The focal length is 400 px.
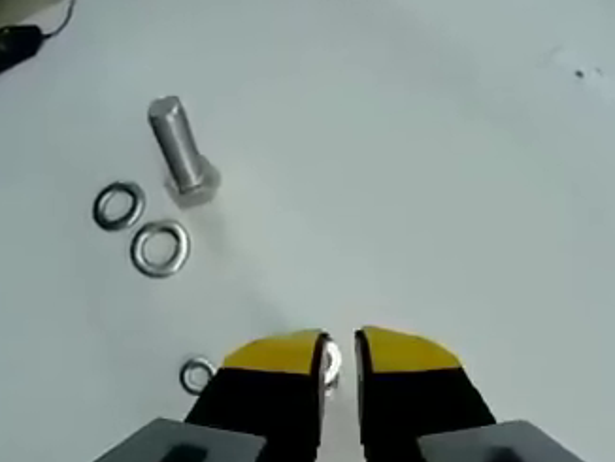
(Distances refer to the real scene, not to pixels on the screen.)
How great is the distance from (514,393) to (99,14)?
496mm

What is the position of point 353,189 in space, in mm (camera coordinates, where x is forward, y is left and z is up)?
(236, -27, 24)

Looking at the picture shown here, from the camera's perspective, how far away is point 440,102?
271 millimetres

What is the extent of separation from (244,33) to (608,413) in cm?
39.2

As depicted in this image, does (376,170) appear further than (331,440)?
Yes

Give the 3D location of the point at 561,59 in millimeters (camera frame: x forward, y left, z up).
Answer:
(301, -244, 154)

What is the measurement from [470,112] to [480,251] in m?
0.113

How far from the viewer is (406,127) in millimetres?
258

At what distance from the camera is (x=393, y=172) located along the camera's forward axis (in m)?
0.241

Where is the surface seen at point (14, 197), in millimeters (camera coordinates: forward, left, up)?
(235, 214, 13)

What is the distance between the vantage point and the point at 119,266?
0.212 metres

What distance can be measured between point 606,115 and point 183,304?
351mm

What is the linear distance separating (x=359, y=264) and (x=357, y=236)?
0.68 inches

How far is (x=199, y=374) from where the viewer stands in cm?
18.5

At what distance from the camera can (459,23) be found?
0.324 meters

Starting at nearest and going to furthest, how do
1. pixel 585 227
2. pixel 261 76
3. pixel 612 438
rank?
pixel 612 438 < pixel 585 227 < pixel 261 76

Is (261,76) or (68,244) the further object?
(261,76)

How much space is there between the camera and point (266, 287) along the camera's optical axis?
0.207 metres

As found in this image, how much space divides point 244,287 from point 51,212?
0.473ft

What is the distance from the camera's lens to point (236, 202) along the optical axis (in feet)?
0.761

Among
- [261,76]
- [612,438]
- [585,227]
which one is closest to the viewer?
[612,438]

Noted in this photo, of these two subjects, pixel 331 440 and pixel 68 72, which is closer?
pixel 331 440

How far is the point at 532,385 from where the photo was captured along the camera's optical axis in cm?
17.4
